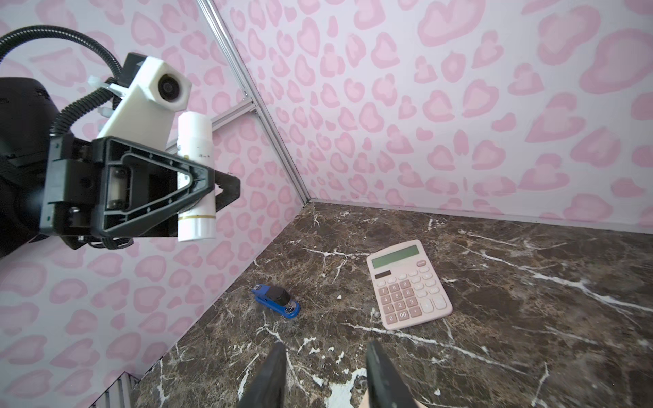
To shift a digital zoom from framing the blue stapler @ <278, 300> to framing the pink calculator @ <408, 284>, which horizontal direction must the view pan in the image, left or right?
Right.
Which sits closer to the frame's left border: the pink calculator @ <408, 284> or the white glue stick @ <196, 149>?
The white glue stick.
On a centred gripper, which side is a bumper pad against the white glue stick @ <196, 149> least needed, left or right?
Right.
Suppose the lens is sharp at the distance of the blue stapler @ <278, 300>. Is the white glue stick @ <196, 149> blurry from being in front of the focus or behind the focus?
In front of the focus.
